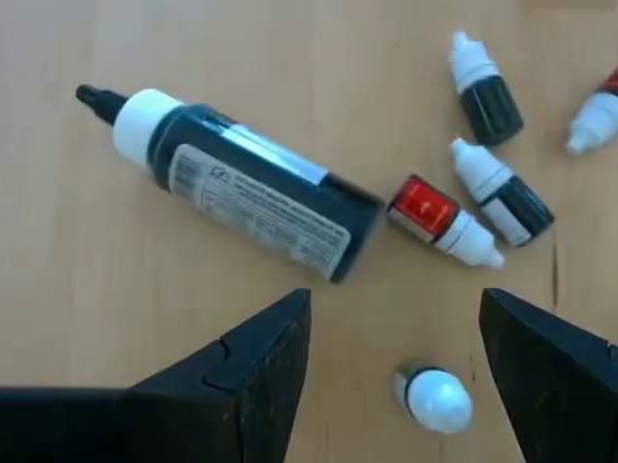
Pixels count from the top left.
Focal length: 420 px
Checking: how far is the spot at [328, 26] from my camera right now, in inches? 7.3 in, roughly.
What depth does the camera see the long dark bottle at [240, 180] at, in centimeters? It's about 14.0 cm away.
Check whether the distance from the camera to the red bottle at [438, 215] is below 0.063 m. no
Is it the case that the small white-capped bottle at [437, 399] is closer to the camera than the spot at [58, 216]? yes
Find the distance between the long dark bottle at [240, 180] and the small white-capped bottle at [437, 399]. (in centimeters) Around 10.0 cm, point to point.
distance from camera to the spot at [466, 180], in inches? The spot at [466, 180] sits about 6.3 in away.
